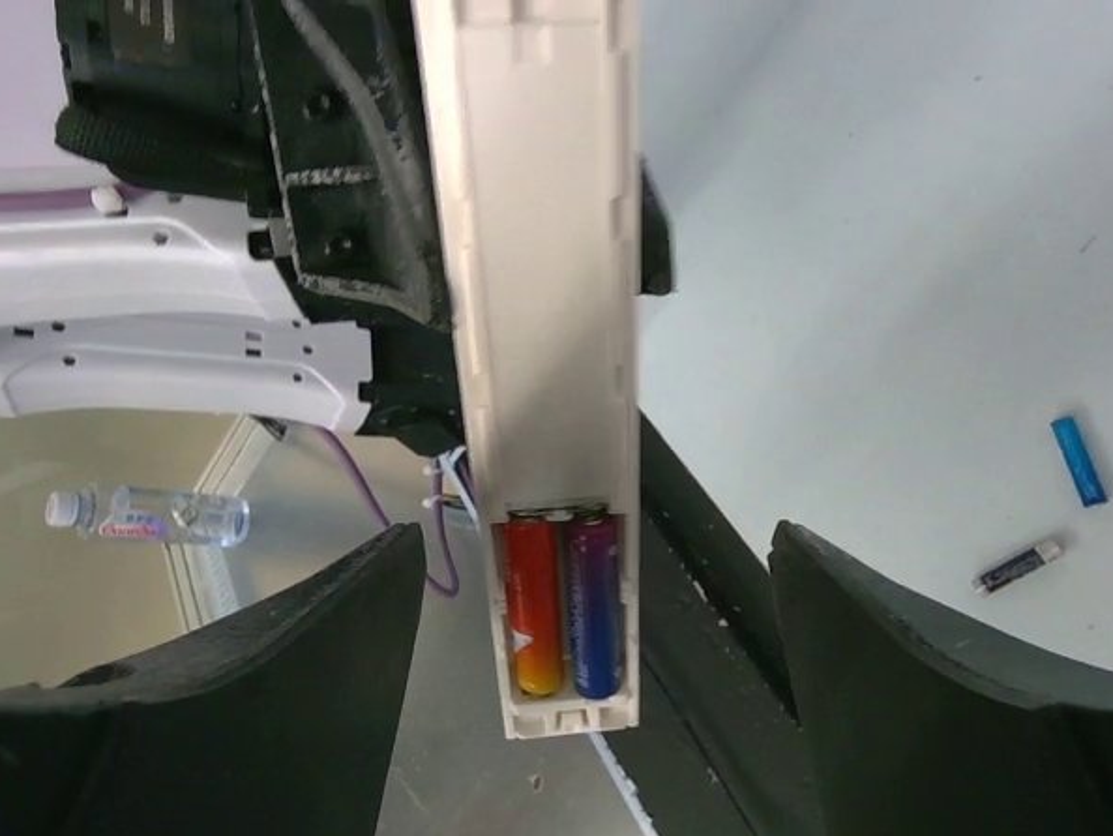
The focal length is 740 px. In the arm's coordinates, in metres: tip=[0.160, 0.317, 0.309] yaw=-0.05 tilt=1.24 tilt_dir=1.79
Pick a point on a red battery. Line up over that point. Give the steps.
Red battery: pixel (529, 538)
Spot straight below the gripper: (596, 537)
Offset right in the image ≈ -0.003 m
Offset up in the image ≈ -0.002 m
Image right, in the arm's axes = (cos(yaw), sin(yaw)) = (cos(-0.05), sin(-0.05)) = (0.999, -0.050)
Image up, in the arm's axes = (-sin(yaw), cos(yaw)) = (0.050, 0.999)
Move = offset right * image right + offset up * image up = -0.003 * (0.999, -0.050) + (-0.002) * (0.050, 0.999) = (-0.003, -0.002) m
Goal = tip + move = (0.160, 0.317) + (-0.003, -0.002) = (0.157, 0.315) m
Distance to move = sqrt((-0.003)^2 + (-0.002)^2) = 0.004 m
Already lined up (within 0.02 m)? 0.004 < 0.02, so yes
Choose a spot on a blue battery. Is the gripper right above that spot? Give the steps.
Blue battery: pixel (591, 535)
Spot straight below the gripper: (596, 537)
Offset right in the image ≈ 0.007 m
Offset up in the image ≈ -0.002 m
Image right, in the arm's axes = (cos(yaw), sin(yaw)) = (cos(-0.05), sin(-0.05)) = (0.999, -0.050)
Image up, in the arm's axes = (-sin(yaw), cos(yaw)) = (0.050, 0.999)
Move = offset right * image right + offset up * image up = 0.007 * (0.999, -0.050) + (-0.002) * (0.050, 0.999) = (0.007, -0.002) m
Goal = tip + move = (0.160, 0.317) + (0.007, -0.002) = (0.167, 0.315) m
Distance to move = sqrt(0.007^2 + (-0.002)^2) = 0.007 m
Lined up (within 0.02 m)? 0.007 < 0.02, so yes
